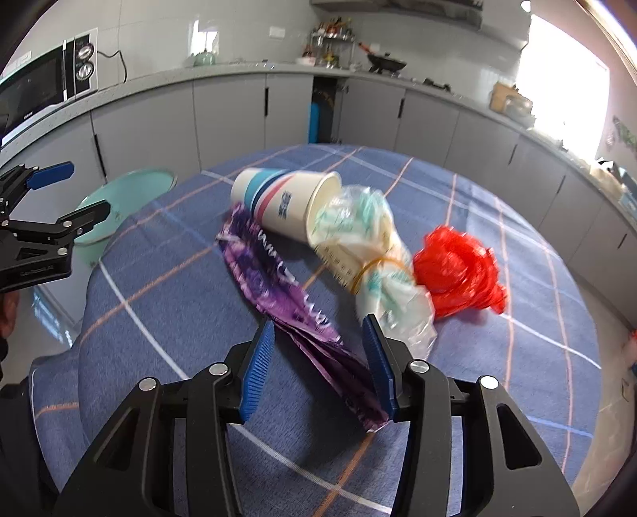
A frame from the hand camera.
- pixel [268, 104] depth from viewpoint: 100.9 centimeters
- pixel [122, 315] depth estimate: 13.3 centimeters
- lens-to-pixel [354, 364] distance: 12.6 centimeters
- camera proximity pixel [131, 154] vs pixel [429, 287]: Pixel [429, 287]
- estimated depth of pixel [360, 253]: 16.6 centimeters
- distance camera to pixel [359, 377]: 12.4 centimeters
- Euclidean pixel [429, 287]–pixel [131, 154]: 89.4 centimeters
